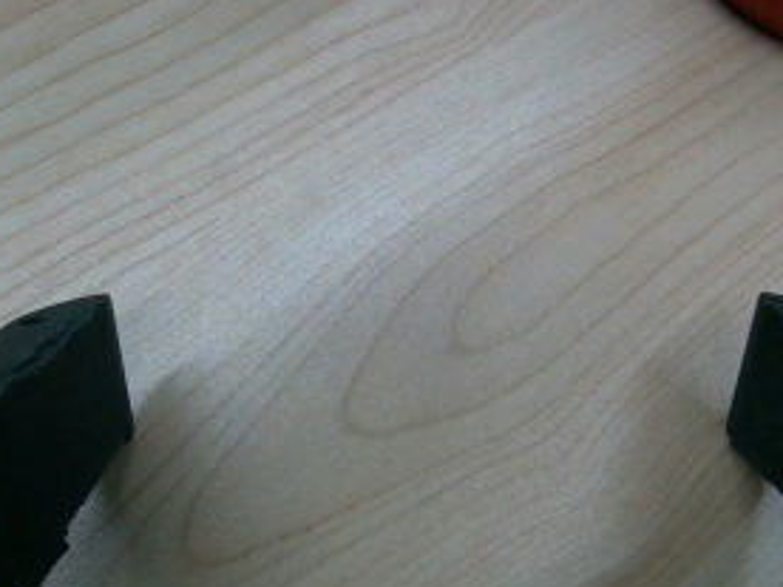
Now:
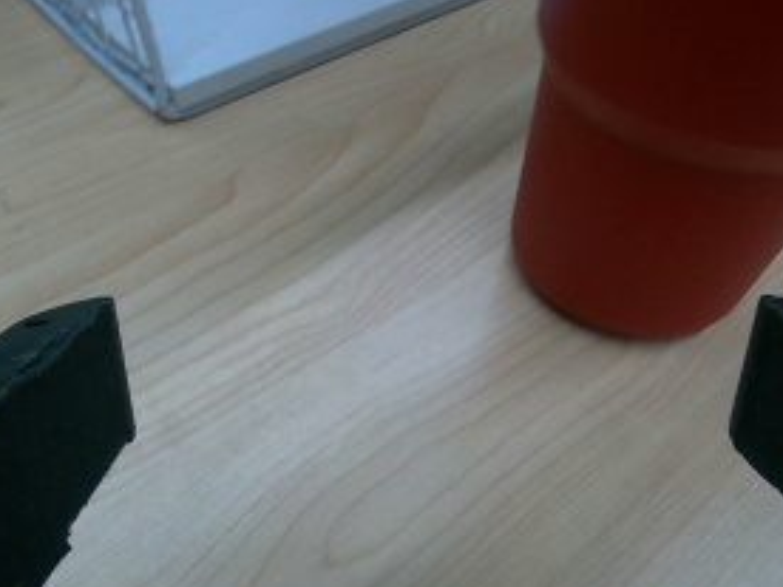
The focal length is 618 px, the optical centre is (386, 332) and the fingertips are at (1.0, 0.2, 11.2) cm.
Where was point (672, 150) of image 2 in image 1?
out of view
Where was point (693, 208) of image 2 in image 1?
out of view
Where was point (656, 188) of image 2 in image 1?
out of view
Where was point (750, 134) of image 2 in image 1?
out of view
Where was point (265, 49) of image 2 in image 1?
out of view
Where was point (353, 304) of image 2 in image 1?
[464, 15]
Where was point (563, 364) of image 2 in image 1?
[764, 96]
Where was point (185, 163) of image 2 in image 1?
out of view
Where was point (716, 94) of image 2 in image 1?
out of view
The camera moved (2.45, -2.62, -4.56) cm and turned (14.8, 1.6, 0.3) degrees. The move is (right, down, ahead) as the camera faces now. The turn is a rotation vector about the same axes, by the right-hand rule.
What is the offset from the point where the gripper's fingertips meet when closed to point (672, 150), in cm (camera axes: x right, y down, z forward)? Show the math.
In image 1: out of view, so can't triangulate
Estimated depth ≈ 14.2 cm
Right of the camera = (x - centre x) * depth / focal length = (672 - 386) * 14.2 / 618 = 6.6 cm
Down from the camera = (y - centre y) * depth / focal length = (150 - 332) * 14.2 / 618 = -4.2 cm
Offset = (right, down, depth) - fingertips = (6.6, -4.2, 14.2) - (1.0, 0.2, 11.2) = (5.6, -4.4, 3.0) cm
If I closed now, would that point be between the fingertips? no
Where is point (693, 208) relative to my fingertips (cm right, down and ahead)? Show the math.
In image 1: out of view, so can't triangulate
Estimated depth ≈ 15.3 cm
Right of the camera = (x - centre x) * depth / focal length = (693 - 386) * 15.3 / 618 = 7.6 cm
Down from the camera = (y - centre y) * depth / focal length = (208 - 332) * 15.3 / 618 = -3.1 cm
Offset = (right, down, depth) - fingertips = (7.6, -3.1, 15.3) - (1.0, 0.2, 11.2) = (6.6, -3.3, 4.1) cm
If I closed now, would that point be between the fingertips? no
